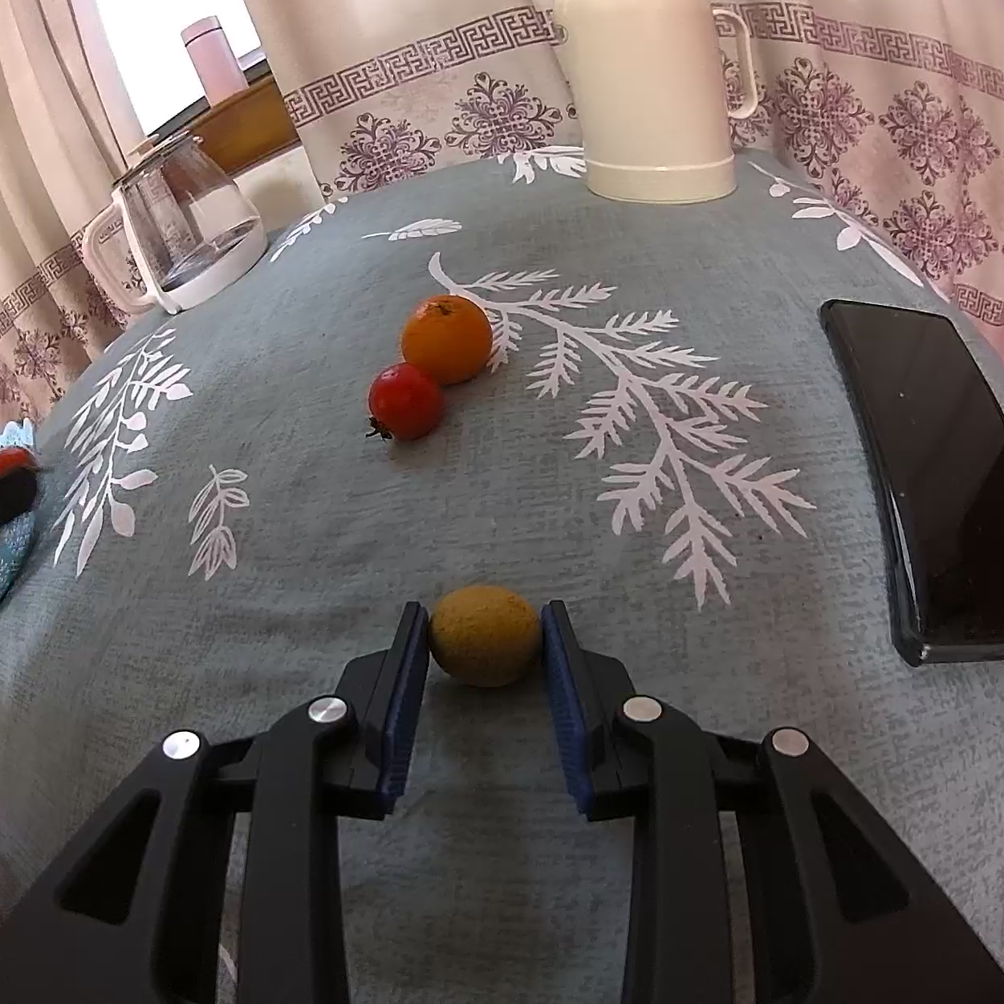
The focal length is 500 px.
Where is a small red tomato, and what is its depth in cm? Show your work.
Position in the image: (406, 404)
Endpoints: (367, 401), (443, 401)
Apparent span = 443 − 367 = 76 px
Actual span ≈ 2.9 cm
Distance = focal length × actual span ÷ apparent span = 500 × 2.9 ÷ 76 = 19.1 cm
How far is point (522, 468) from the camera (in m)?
0.166
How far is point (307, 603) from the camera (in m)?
0.154
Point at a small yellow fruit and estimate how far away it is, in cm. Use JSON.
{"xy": [486, 636], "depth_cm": 11.0}
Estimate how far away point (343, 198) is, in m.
0.518
